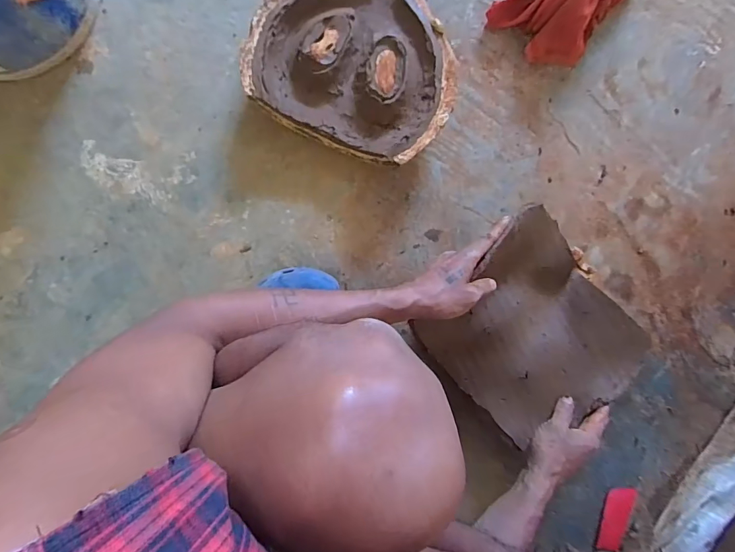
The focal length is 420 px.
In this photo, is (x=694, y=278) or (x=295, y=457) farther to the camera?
(x=694, y=278)

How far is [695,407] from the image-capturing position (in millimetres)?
682

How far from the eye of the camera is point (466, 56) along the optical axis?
0.634 m

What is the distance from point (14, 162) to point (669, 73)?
3.190 ft

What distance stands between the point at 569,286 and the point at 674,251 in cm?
21.5

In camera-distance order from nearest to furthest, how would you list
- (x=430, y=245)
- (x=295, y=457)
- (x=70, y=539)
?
1. (x=70, y=539)
2. (x=295, y=457)
3. (x=430, y=245)

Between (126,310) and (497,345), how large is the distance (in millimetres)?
537

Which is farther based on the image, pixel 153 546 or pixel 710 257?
pixel 710 257

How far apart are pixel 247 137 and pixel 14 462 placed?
527mm

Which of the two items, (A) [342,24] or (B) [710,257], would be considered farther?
(B) [710,257]

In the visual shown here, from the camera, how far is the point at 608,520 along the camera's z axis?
0.693 m

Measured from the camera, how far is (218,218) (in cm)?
61.9

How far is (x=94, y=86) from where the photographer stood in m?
0.587

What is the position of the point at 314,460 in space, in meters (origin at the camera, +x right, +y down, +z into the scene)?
(-0.024, 0.083, 0.190)

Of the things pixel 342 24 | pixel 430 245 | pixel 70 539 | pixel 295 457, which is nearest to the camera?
pixel 70 539

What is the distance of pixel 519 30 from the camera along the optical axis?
2.022 feet

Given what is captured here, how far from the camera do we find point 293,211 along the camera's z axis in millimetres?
626

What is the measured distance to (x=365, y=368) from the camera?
0.219 meters

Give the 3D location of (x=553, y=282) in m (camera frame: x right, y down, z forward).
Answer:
(0.270, 0.010, 0.604)

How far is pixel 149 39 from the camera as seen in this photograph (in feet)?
1.955

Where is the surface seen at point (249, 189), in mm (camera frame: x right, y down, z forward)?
(-175, -127, 621)

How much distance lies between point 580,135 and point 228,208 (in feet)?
1.810

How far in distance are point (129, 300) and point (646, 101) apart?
2.746 ft
